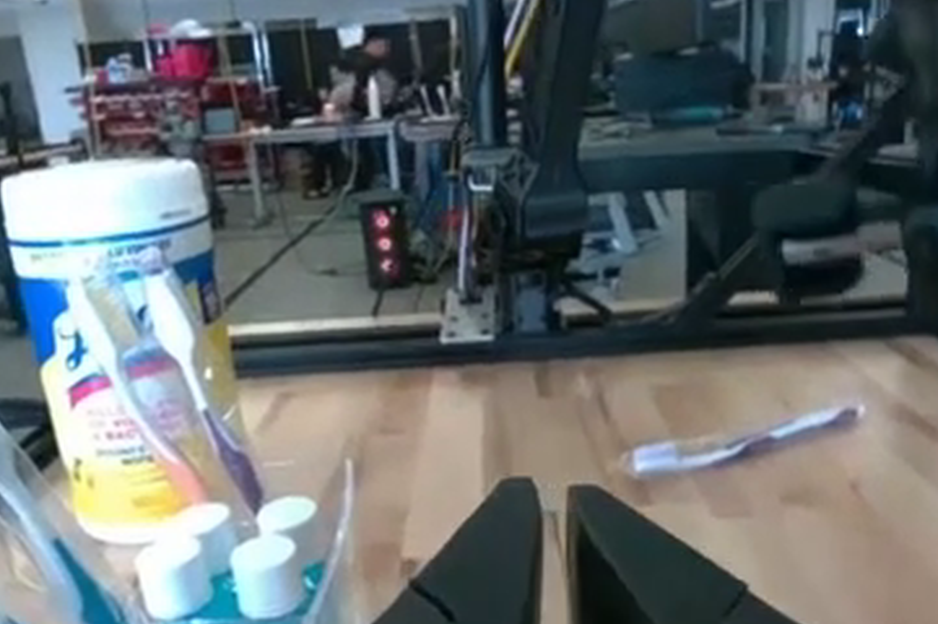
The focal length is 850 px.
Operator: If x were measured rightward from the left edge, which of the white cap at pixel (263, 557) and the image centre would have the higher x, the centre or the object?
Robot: The centre.
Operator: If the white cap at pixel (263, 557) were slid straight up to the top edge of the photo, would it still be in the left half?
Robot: Yes.
